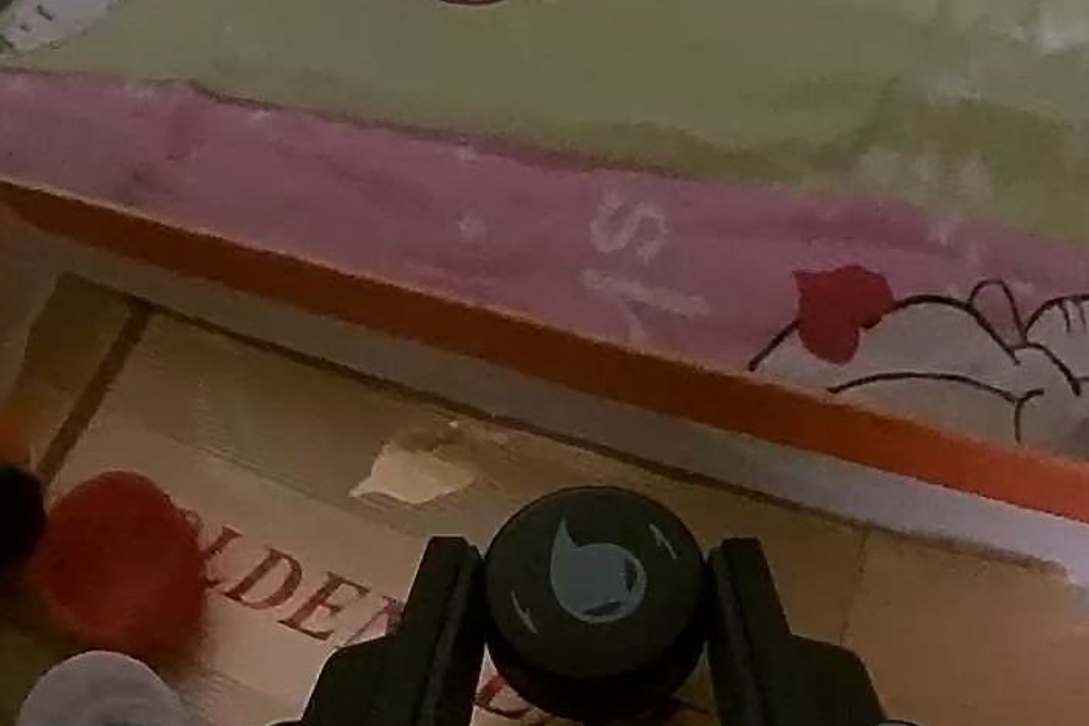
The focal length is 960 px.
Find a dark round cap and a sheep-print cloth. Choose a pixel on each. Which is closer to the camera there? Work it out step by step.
Dark round cap: at (597, 582), depth ≈ 11.7 cm
Sheep-print cloth: at (1001, 93), depth ≈ 19.9 cm
Depths: 11.7 < 19.9
Closer to the camera: dark round cap
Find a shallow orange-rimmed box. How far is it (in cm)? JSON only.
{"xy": [1009, 513], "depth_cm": 12.7}
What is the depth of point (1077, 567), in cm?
13.0
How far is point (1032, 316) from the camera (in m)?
0.17
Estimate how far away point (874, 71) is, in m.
0.20
